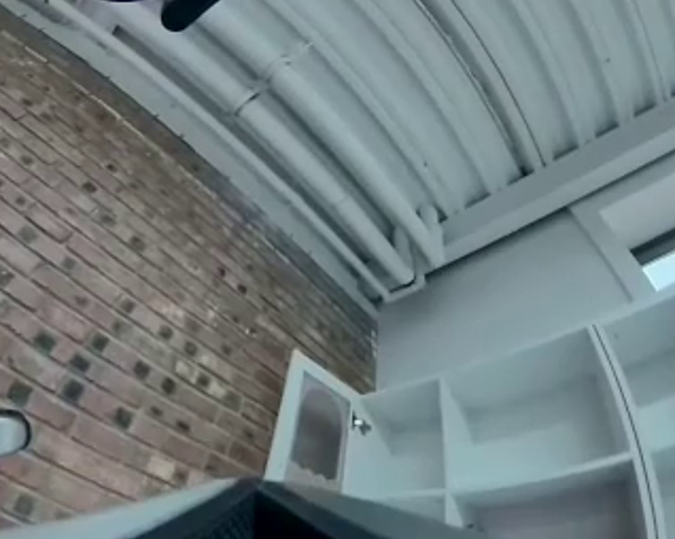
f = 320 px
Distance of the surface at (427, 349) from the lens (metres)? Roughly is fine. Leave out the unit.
1.37
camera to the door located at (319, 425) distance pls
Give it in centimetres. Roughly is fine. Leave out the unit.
78
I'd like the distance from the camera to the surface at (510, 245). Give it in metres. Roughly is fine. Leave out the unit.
1.47
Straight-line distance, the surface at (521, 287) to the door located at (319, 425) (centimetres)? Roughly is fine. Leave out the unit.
101
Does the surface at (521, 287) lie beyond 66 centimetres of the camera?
yes
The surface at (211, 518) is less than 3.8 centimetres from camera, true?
no
